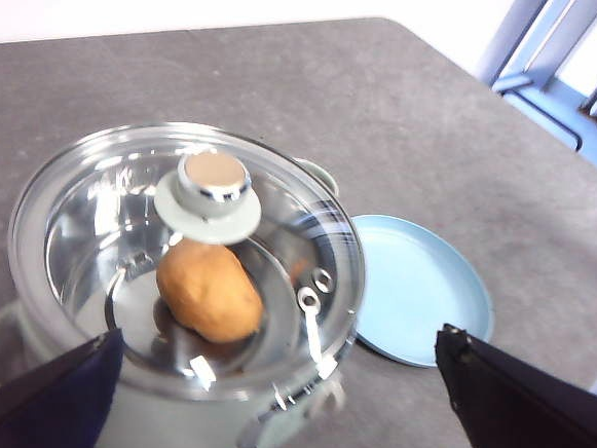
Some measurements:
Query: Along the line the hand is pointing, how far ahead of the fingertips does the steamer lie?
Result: Approx. 21.5 cm.
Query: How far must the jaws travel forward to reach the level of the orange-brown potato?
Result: Approx. 20.0 cm.
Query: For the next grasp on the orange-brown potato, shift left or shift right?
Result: Left.
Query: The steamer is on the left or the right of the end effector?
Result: Left.
